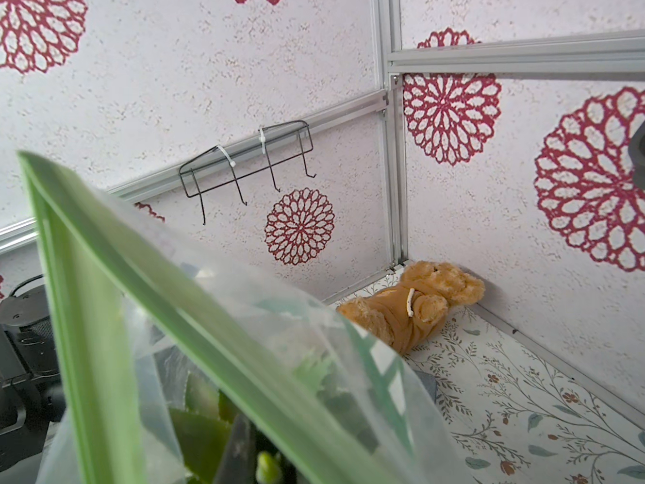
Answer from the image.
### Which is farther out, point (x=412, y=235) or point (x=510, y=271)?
point (x=412, y=235)

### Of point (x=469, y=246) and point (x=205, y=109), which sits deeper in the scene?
point (x=469, y=246)

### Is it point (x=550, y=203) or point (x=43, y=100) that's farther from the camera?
point (x=550, y=203)

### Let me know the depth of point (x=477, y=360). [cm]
59.8

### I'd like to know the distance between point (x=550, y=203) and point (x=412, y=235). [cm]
33.1

